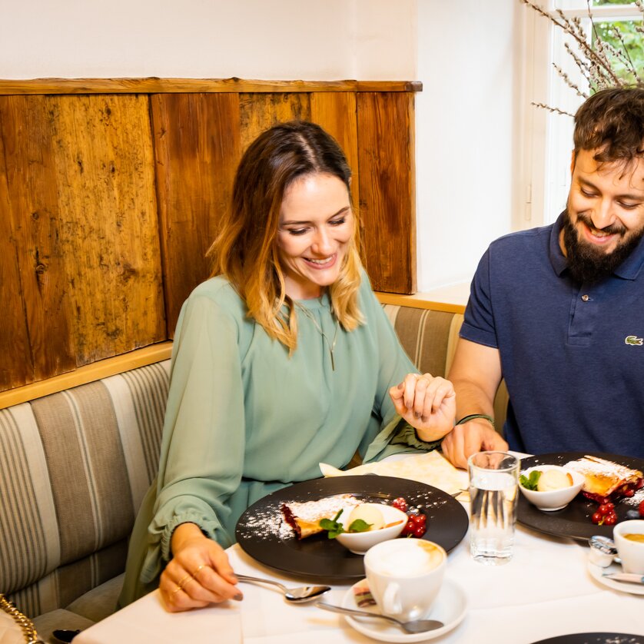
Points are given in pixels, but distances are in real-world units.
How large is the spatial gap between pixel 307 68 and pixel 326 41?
0.11 m

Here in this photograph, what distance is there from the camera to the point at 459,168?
2.59m

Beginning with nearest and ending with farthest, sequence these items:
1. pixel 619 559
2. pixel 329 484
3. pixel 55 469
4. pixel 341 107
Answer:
pixel 619 559 < pixel 329 484 < pixel 55 469 < pixel 341 107

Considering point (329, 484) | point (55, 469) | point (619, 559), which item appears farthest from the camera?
point (55, 469)

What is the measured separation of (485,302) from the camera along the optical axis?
1833 mm

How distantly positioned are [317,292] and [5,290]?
2.07 feet

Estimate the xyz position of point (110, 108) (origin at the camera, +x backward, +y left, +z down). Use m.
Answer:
(-1.82, 0.47, -0.47)

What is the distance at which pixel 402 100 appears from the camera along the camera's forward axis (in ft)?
7.77

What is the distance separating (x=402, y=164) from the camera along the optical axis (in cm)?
242

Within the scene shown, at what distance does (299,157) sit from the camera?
5.24 feet

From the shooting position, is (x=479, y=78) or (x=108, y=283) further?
(x=479, y=78)

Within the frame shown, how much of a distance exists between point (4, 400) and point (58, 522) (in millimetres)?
279

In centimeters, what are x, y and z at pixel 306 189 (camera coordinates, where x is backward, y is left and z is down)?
(-159, 3, -26)

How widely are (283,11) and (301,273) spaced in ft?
3.03

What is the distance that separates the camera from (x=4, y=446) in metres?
1.58

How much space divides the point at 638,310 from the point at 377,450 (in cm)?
60

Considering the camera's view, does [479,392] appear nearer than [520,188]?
Yes

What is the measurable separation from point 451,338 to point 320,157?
2.43 ft

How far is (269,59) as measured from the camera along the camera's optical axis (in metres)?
2.19

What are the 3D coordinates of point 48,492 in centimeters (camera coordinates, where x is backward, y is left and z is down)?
(-166, 56, 35)

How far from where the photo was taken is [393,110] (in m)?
2.40

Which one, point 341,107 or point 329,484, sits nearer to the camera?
point 329,484

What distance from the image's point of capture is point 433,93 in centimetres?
244
